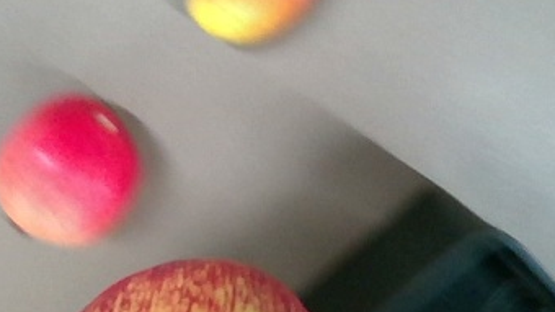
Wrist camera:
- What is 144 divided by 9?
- 144 divided by 9 is 16.
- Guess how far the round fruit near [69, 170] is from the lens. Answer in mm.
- 316 millimetres
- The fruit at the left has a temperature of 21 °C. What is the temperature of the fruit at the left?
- 21 °C
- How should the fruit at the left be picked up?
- Gently, to avoid bruising it
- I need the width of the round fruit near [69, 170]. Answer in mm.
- 78 millimetres
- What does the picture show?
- Three apple-like fruits in red and yellow tones lie on a grey surface, with a dark object in the lower right corner.
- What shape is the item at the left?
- Roughly round
